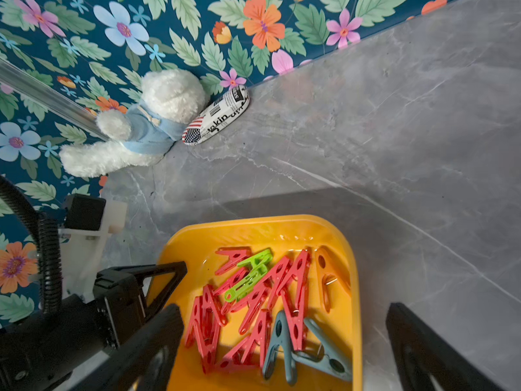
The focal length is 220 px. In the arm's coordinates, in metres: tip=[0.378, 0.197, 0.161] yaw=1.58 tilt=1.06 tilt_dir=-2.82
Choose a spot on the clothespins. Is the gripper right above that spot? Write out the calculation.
Clothespins: at (258, 302)
Going straight down, the gripper lands at: (354, 321)
Gap right in the picture ≈ -0.096 m
Gap up in the picture ≈ 0.016 m
Picture right, in the arm's axes = (cos(yaw), sin(yaw)) = (cos(1.58), sin(1.58)) = (-0.009, 1.000)
Picture up, in the arm's axes = (-sin(yaw), cos(yaw)) = (-1.000, -0.009)
Move = gap right * picture right + gap up * picture up = -0.096 * (-0.009, 1.000) + 0.016 * (-1.000, -0.009) = (-0.015, -0.096) m
Goal = tip + move = (0.378, 0.197) + (-0.015, -0.096) = (0.363, 0.101) m
Distance to move = sqrt((-0.015)^2 + (-0.096)^2) = 0.097 m
Lined up (within 0.02 m)? 0.097 >= 0.02, so no
